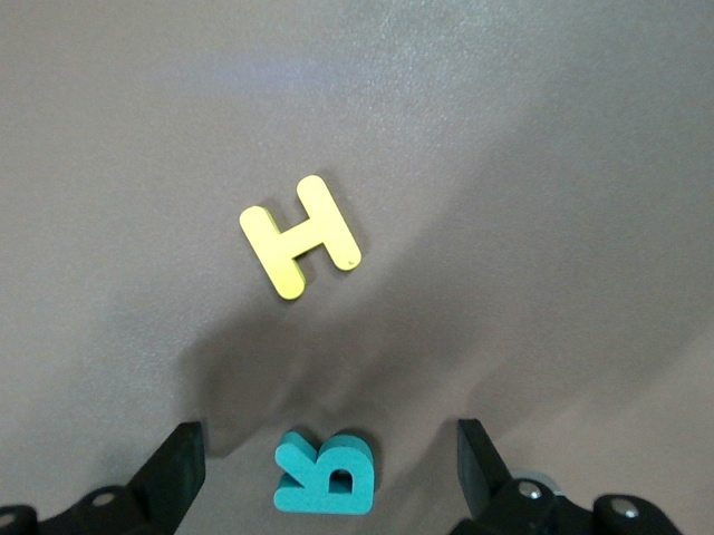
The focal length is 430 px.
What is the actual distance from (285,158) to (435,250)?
58mm

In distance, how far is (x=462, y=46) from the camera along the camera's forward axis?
13.6cm

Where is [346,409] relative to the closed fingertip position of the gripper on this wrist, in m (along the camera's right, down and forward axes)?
(0.006, -0.010, -0.011)

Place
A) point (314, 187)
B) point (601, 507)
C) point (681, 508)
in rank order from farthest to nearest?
point (681, 508) → point (314, 187) → point (601, 507)

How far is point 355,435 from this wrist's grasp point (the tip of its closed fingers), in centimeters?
1.3

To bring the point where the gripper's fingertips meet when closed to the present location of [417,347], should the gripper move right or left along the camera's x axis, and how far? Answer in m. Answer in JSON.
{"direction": "right", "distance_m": 0.031}

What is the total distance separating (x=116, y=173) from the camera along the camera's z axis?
14.1cm

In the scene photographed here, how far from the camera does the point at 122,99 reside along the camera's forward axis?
0.14 metres

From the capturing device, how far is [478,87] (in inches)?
5.42

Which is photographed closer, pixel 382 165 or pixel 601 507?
pixel 601 507

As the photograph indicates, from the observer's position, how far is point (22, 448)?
0.505 feet

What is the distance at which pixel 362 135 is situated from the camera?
14.0 centimetres

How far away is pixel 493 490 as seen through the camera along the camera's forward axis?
0.366 feet

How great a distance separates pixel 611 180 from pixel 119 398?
0.607 feet

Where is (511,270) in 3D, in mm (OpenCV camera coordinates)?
(52, 0, 146)

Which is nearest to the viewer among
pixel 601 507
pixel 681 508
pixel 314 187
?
pixel 601 507

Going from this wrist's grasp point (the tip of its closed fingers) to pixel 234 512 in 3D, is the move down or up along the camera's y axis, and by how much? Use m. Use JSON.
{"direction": "down", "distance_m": 0.030}

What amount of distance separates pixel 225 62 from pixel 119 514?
128 mm

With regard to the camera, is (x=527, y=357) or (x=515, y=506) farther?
(x=527, y=357)

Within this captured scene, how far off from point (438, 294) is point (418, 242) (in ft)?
0.06

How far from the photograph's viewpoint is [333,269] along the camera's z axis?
146 millimetres

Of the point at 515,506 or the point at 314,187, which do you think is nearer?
the point at 515,506

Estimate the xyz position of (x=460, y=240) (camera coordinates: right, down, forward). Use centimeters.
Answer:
(3.4, -1.0, 14.4)

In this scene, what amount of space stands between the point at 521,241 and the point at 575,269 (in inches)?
0.83

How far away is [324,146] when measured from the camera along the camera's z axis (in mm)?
140

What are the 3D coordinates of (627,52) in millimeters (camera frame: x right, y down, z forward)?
(86, -69, 136)
